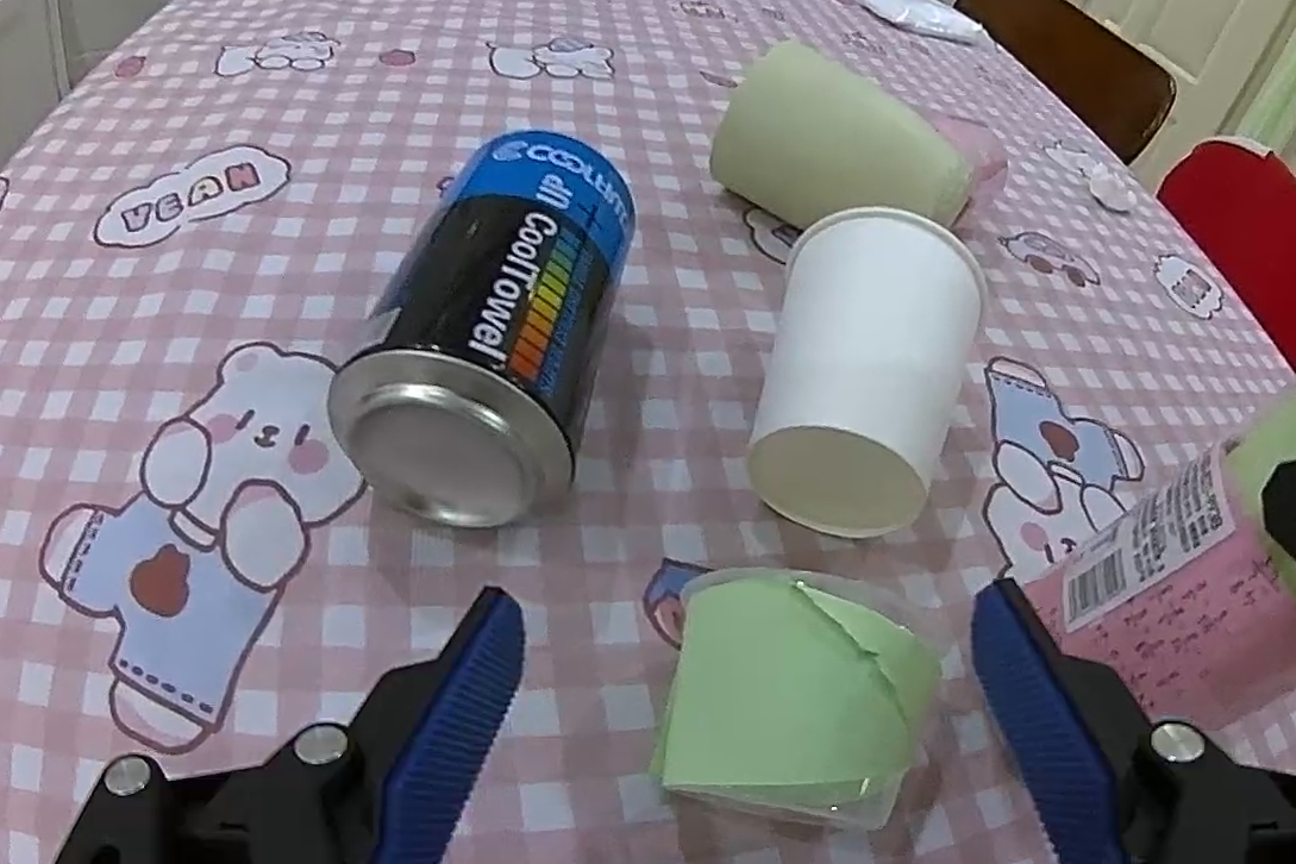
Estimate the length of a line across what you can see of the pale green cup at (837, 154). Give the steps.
True span ≈ 10.8 cm
Endpoints: (728, 101), (960, 215)
Apparent span = √((960 - 728)² + (215 - 101)²) = 258 px
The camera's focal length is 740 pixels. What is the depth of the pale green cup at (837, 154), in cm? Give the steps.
Depth = focal length · true span / apparent span = 740 · 10.8 / 258 = 31.0 cm
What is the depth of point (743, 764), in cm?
12.7
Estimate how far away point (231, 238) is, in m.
0.234
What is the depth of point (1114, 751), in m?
0.071
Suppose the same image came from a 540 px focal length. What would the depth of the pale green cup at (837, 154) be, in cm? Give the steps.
Depth = focal length · true span / apparent span = 540 · 10.8 / 258 = 22.6 cm
